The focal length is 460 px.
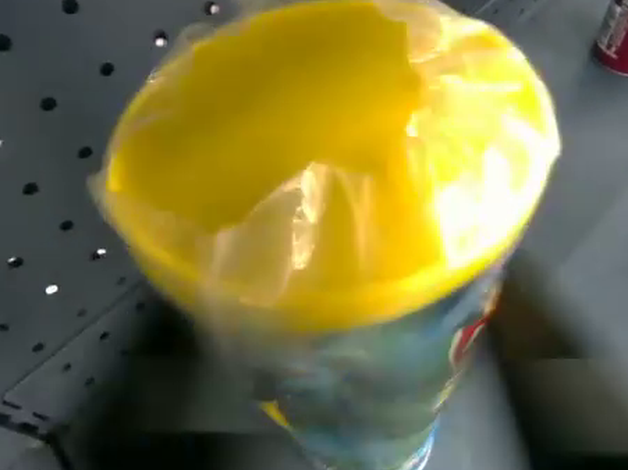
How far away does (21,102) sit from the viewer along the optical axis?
0.557 ft

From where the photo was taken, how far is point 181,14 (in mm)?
197

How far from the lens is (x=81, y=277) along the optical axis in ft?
0.753

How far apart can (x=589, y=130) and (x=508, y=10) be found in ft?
0.478

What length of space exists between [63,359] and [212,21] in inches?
7.50

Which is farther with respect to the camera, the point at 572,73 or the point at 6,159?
the point at 572,73

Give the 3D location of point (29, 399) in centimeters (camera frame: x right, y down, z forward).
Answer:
(-15.2, 8.9, 24.2)

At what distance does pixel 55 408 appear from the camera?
0.256m

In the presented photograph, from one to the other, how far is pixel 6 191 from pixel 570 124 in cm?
36.4

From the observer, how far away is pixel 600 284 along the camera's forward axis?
0.881 ft

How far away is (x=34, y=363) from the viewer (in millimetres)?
235

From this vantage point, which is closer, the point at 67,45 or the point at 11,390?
the point at 67,45

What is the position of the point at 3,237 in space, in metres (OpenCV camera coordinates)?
(-0.131, 0.001, 0.192)

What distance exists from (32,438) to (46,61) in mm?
209

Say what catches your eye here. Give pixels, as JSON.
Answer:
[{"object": "wrapped yellow lid", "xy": [334, 161]}]

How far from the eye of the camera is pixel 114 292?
0.815 feet

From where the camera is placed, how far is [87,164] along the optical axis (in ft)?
0.658

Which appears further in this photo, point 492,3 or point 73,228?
point 492,3
